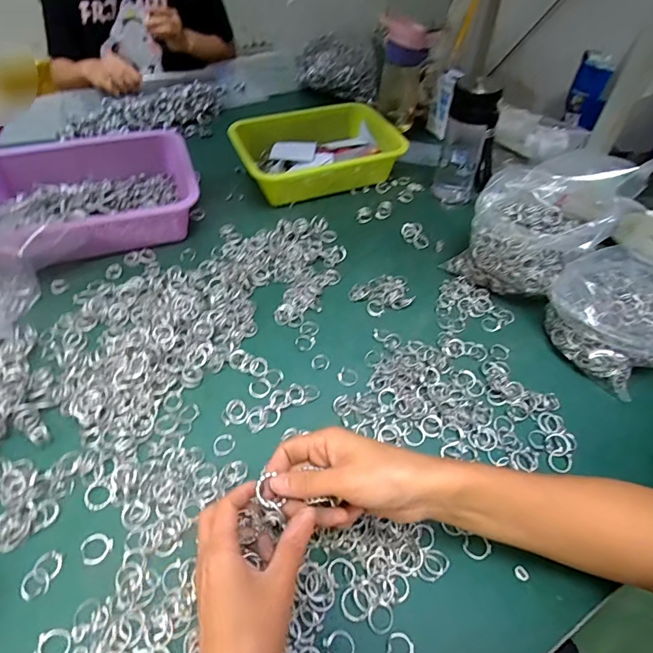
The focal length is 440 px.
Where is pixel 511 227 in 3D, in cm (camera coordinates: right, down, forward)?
(22.8, -12.1, 53.7)

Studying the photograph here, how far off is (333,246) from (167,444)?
35.5 centimetres

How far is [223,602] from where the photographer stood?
0.254m

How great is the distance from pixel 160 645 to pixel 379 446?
0.761 ft

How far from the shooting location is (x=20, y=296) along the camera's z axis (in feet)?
1.829

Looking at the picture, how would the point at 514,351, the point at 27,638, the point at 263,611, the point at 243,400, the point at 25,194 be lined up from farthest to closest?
the point at 25,194 > the point at 514,351 > the point at 243,400 > the point at 27,638 > the point at 263,611

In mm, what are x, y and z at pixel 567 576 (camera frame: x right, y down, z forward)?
(197, 204, 357)

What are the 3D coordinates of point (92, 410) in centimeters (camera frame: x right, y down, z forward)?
(-23.8, 8.6, 44.4)

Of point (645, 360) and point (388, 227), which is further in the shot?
point (388, 227)

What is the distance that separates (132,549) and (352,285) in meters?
0.389

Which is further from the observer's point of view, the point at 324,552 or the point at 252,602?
the point at 324,552

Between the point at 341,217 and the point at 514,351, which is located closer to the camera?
the point at 514,351

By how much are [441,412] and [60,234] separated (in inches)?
20.08

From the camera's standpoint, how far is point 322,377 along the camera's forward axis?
0.500 meters

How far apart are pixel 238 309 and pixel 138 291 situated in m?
0.133

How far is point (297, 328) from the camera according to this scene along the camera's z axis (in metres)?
0.548

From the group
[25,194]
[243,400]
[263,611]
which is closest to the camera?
[263,611]

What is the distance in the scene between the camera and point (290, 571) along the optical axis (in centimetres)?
27.3

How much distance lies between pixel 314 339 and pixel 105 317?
0.858 feet

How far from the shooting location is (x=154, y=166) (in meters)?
0.724

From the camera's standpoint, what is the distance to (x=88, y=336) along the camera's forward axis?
0.525m

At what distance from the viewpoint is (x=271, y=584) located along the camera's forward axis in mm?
264

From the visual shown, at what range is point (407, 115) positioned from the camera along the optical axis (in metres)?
0.892
